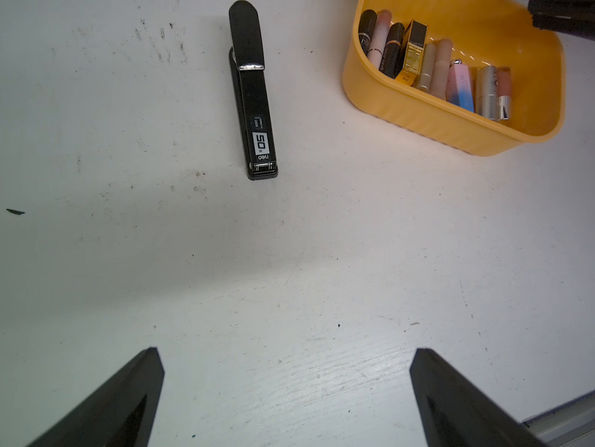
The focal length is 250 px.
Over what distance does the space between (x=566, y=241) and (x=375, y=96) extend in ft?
0.998

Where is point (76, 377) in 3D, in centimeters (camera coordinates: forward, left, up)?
(20.6, 18.2, -11.9)

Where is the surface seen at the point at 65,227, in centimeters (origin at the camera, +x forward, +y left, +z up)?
(22.3, 20.9, -0.3)

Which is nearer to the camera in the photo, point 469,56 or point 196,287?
point 196,287

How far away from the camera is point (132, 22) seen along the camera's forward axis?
26.9 centimetres

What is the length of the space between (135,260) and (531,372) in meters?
0.428

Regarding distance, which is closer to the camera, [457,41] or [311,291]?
[311,291]

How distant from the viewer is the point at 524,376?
0.912 feet

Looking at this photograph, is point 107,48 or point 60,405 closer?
point 60,405

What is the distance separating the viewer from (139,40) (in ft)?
0.877

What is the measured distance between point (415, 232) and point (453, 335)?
0.354ft

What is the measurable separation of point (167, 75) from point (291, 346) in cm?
29.3

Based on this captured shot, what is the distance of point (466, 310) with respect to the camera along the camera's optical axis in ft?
0.917

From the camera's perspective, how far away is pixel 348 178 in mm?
282

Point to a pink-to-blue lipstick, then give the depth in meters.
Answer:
(460, 86), 0.305 meters

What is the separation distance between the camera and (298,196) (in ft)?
0.877

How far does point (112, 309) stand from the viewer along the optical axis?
21.9 cm

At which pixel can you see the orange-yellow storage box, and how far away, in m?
[425,116], 0.269 m

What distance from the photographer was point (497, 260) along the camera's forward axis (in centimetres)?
29.8

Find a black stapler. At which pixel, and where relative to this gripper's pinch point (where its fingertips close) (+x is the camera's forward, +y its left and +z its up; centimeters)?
(254, 96), offset (13.4, 3.9, 15.9)
